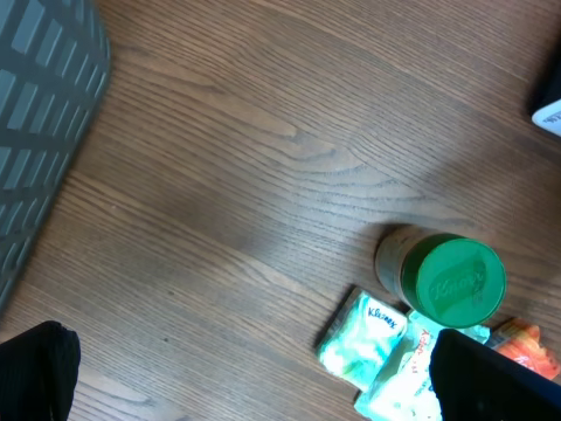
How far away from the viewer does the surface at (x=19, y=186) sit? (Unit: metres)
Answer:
0.224 m
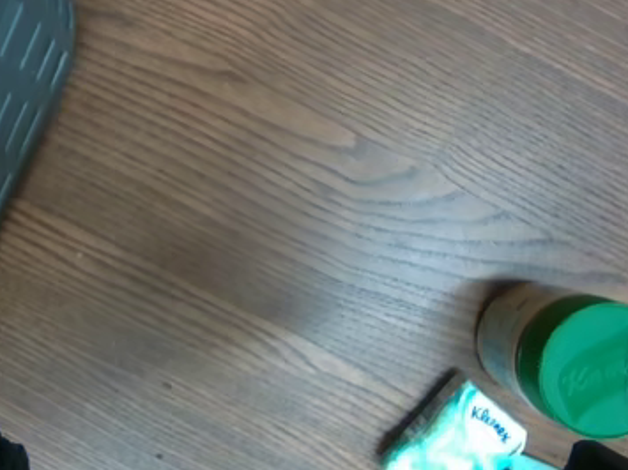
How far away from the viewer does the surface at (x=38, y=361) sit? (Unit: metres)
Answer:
0.333 m
